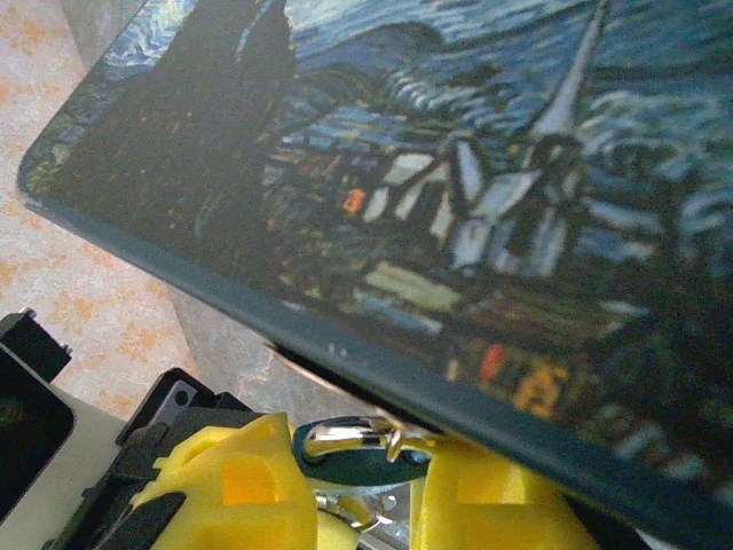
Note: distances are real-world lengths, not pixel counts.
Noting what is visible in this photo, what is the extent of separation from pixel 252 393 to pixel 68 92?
47.9 cm

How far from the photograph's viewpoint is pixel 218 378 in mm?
533

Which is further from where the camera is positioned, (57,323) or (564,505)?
(57,323)

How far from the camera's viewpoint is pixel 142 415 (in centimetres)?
17.3

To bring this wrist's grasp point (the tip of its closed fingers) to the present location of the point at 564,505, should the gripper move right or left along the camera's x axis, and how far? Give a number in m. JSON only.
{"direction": "right", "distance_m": 0.026}

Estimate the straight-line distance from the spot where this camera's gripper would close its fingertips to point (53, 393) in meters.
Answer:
0.106

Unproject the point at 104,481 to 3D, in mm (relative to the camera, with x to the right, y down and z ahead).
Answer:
(-85, 67, 142)

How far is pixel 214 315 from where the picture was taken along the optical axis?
1.560ft

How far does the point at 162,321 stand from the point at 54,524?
547mm

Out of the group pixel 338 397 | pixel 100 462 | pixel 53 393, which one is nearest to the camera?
pixel 53 393

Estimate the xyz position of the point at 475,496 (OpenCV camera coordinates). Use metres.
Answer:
(0.016, 0.034, 0.067)

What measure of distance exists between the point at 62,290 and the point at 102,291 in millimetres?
46

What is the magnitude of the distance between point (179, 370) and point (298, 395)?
213mm

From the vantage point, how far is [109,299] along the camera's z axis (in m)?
0.611

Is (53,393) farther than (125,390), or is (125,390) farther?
(125,390)

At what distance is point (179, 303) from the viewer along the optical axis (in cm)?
55.0

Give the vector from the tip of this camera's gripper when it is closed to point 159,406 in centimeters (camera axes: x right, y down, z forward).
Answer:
(-8.5, 1.9, 8.4)

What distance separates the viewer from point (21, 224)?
0.553 meters

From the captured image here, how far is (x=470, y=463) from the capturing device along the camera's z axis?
71 mm

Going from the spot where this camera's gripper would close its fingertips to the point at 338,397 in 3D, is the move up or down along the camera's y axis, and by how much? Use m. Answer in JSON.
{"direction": "down", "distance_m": 0.061}

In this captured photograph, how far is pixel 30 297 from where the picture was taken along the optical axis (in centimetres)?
55.5

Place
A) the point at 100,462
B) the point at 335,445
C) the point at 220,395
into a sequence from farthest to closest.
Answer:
the point at 220,395 → the point at 100,462 → the point at 335,445

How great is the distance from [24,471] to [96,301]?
0.548 meters

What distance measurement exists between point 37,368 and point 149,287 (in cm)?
55.5

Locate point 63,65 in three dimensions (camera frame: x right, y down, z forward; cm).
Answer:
(-41.0, -27.4, 59.1)

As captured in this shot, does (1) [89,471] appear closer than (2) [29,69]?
Yes

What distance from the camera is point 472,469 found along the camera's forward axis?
0.070 m
